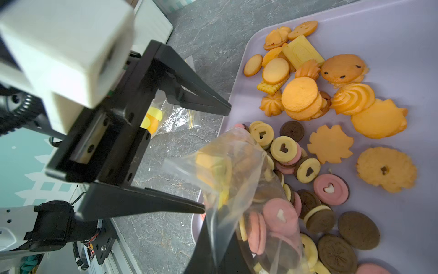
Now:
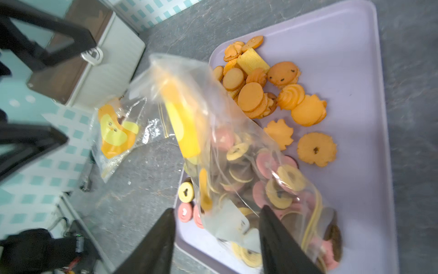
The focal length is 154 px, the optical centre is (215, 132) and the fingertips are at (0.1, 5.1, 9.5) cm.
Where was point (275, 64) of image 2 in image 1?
[332, 57]
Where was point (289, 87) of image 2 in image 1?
[353, 87]
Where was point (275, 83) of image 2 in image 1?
[332, 80]
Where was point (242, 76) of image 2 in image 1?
[287, 68]
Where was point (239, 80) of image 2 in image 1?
[283, 73]
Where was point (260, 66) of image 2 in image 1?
[313, 58]
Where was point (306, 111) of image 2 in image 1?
[375, 119]
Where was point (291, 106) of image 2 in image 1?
[354, 111]
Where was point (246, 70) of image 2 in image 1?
[293, 62]
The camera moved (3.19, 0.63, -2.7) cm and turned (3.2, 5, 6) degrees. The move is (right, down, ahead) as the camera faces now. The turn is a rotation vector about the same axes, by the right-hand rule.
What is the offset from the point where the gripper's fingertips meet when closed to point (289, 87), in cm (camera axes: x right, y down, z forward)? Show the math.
In image 1: (353, 87)
Lens distortion: small
With the camera's turn undone = (353, 87) rotated by (-3.2, -5, -6) degrees = (324, 87)
Parallax in x = 324 - 289 = 35 px
Pixels from centre = 324 - 215 = 109 px
Depth = (focal length * move right - pixels from centre * move ahead) / parallax = (154 * 3.19 - 109 * (-2.7)) / 35 = (491.26 - (-294.3)) / 35 = 785.56 / 35 = 22.4 cm
Right of the camera: about 10.8 cm
Down from the camera: about -6.1 cm
Offset = (right, down, depth) - fingertips = (10.8, -6.1, 22.4) - (0.1, 5.1, 9.5) = (10.7, -11.2, 12.9) cm
Between the fingers? no
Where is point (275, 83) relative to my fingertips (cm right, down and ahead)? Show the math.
In image 1: (332, 80)
Lens distortion: small
With the camera's turn undone = (332, 80) rotated by (-3.2, -5, -6) degrees = (305, 82)
Parallax in x = 305 - 275 = 30 px
Pixels from centre = 305 - 215 = 90 px
Depth = (focal length * move right - pixels from centre * move ahead) / parallax = (154 * 3.19 - 90 * (-2.7)) / 30 = (491.26 - (-243)) / 30 = 734.26 / 30 = 24.5 cm
Right of the camera: about 9.7 cm
Down from the camera: about -7.3 cm
Offset = (right, down, depth) - fingertips = (9.7, -7.3, 24.5) - (0.1, 5.1, 9.5) = (9.6, -12.4, 15.0) cm
Between the fingers? no
